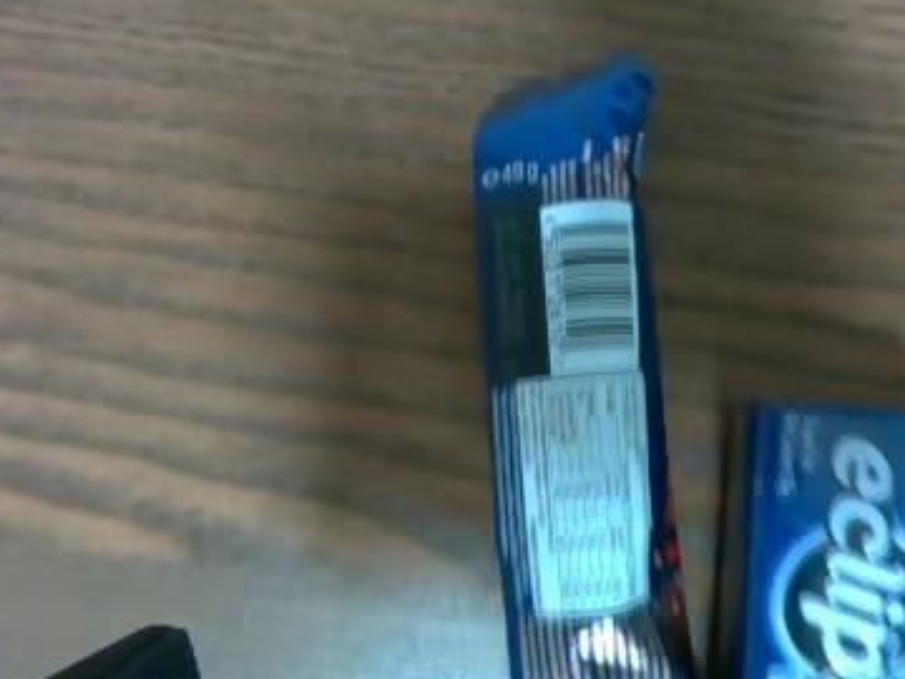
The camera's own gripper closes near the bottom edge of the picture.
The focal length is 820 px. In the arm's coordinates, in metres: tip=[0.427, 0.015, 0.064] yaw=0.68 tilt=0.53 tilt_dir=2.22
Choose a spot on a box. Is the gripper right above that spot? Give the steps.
Box: at (835, 577)
Going straight down, the gripper lands at: (559, 601)
Gap right in the picture: about 0.049 m
Gap up in the picture: about 0.004 m
Picture right, in the arm's axes = (cos(yaw), sin(yaw)) = (cos(0.68), sin(0.68)) = (0.778, 0.629)
Picture up, in the arm's axes = (-sin(yaw), cos(yaw)) = (-0.629, 0.778)
Move = gap right * picture right + gap up * picture up = 0.049 * (0.778, 0.629) + 0.004 * (-0.629, 0.778) = (0.036, 0.034) m
Goal = tip + move = (0.427, 0.015) + (0.036, 0.034) = (0.463, 0.049) m
Distance to move = sqrt(0.036^2 + 0.034^2) = 0.050 m
Lined up (within 0.02 m)? 0.050 >= 0.02, so no
